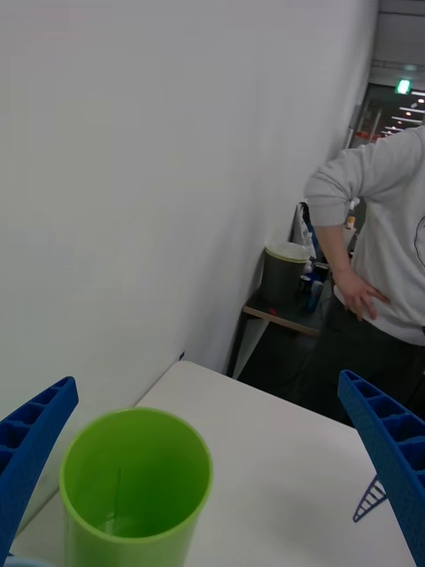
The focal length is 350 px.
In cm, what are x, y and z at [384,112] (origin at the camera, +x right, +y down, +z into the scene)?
(196.5, -195.6, 391.0)

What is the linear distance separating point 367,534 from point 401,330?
594mm

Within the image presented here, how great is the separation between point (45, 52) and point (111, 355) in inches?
17.24

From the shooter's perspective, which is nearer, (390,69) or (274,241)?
(274,241)

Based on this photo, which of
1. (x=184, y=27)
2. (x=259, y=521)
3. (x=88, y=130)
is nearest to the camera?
(x=88, y=130)

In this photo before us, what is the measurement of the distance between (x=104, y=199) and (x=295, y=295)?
4.427ft

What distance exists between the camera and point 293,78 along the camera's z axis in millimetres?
1138

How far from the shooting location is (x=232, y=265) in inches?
45.43

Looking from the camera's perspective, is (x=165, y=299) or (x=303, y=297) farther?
(x=303, y=297)

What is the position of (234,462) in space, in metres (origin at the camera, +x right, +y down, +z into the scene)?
(0.044, 0.341, 0.667)

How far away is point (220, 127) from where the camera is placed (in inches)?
28.58

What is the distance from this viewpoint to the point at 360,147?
917 mm

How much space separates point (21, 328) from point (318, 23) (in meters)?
1.410

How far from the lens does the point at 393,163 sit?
880mm

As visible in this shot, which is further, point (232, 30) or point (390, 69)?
point (390, 69)

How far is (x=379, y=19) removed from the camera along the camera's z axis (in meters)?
3.387

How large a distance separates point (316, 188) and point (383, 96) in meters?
3.844

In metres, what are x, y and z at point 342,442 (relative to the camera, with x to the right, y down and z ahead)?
(0.284, 0.342, 0.752)

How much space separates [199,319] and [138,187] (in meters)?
0.545

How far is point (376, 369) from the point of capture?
106.2 centimetres

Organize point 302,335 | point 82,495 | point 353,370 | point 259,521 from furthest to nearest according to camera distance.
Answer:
1. point 302,335
2. point 353,370
3. point 259,521
4. point 82,495

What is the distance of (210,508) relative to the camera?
575 millimetres

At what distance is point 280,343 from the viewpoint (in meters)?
2.649
